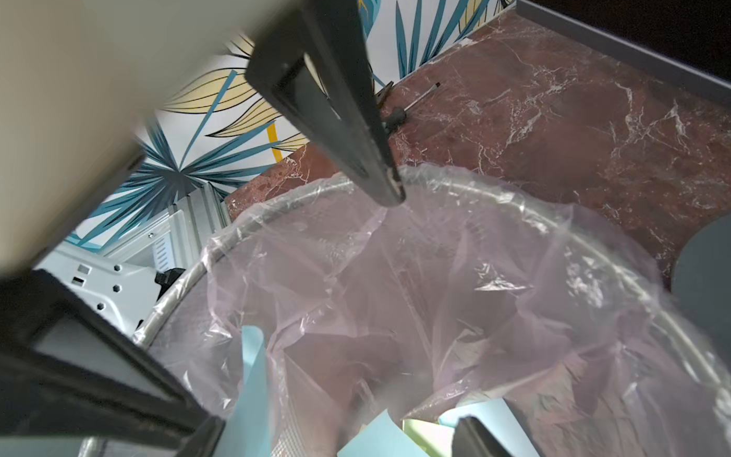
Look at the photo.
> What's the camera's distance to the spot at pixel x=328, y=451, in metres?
roughly 0.283 metres
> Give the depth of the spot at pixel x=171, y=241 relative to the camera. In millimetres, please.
roughly 593 millimetres
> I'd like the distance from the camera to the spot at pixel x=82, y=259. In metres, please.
roughly 0.280 metres
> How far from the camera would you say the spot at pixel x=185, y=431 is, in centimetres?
roughly 9.4 centimetres
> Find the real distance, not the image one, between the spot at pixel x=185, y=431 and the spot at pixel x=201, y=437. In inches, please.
roughly 0.7 inches
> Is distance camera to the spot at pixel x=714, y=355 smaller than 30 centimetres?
yes
